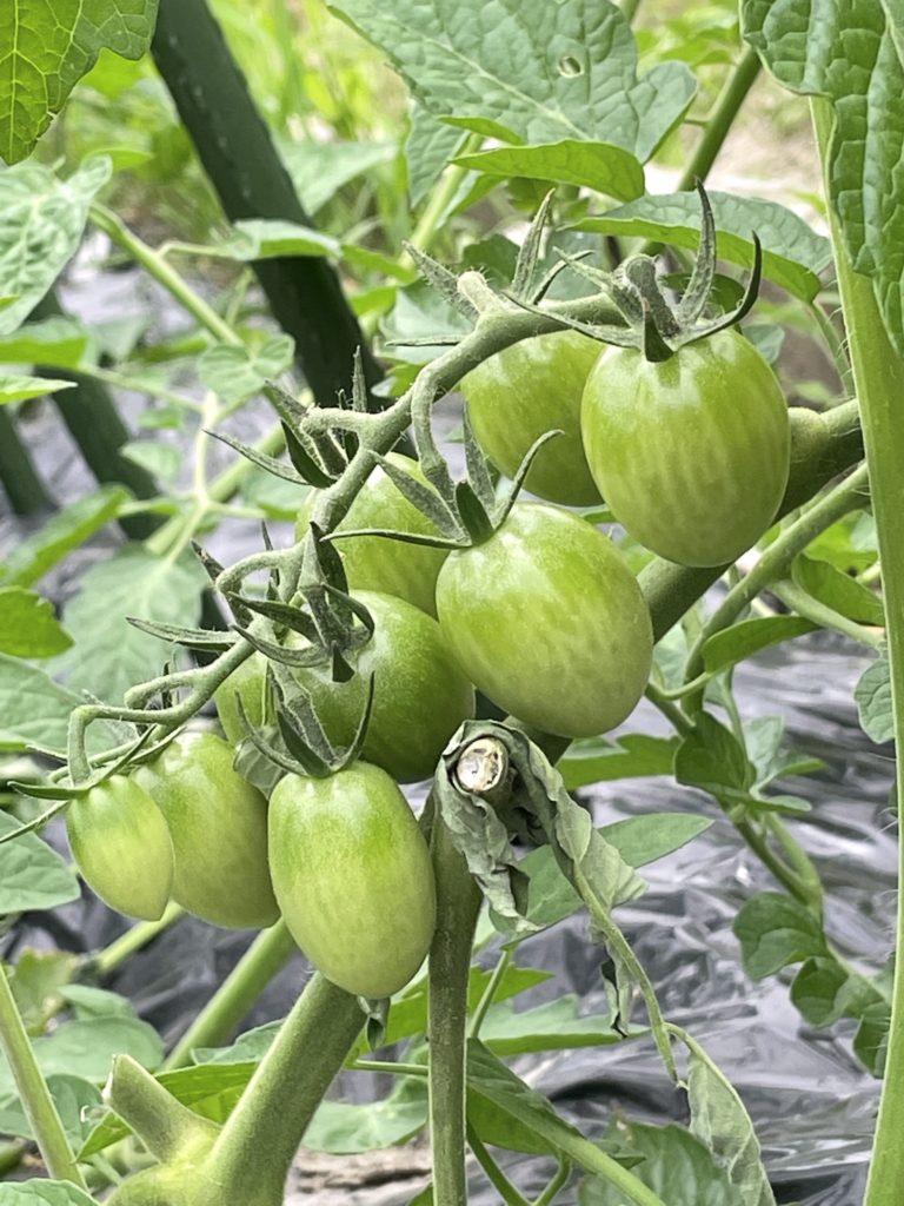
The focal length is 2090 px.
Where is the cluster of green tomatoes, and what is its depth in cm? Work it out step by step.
Position in the image: (453, 644)
Endpoints: (159, 914), (752, 350)
Size in pixels = √((752 - 159)² + (914 - 350)²) = 818 px
Physical size ≈ 12.3 cm
Depth = focal length × physical size / size in pixels = 2090 × 12.3 / 818 = 31.4 cm
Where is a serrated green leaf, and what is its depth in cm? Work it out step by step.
Position in the image: (731, 233)
Endpoints: (586, 218), (830, 257)
Size in pixels = √((830 - 586)² + (257 - 218)²) = 247 px
Physical size ≈ 4.6 cm
Depth = focal length × physical size / size in pixels = 2090 × 4.6 / 247 = 38.9 cm
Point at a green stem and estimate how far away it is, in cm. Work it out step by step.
Position in the image: (776, 563)
Endpoints: (685, 708), (863, 464)
Size in pixels = √((863 - 685)² + (708 - 464)²) = 302 px
Physical size ≈ 6.0 cm
Depth = focal length × physical size / size in pixels = 2090 × 6.0 / 302 = 41.5 cm
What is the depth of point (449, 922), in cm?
34.1
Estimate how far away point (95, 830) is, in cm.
32.2
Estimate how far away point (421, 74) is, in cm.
40.9
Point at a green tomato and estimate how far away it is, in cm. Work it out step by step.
Position in the image: (690, 446)
Endpoints: (637, 350), (729, 562)
Size in pixels = √((729 - 637)² + (562 - 350)²) = 231 px
Physical size ≈ 3.4 cm
Depth = focal length × physical size / size in pixels = 2090 × 3.4 / 231 = 30.8 cm
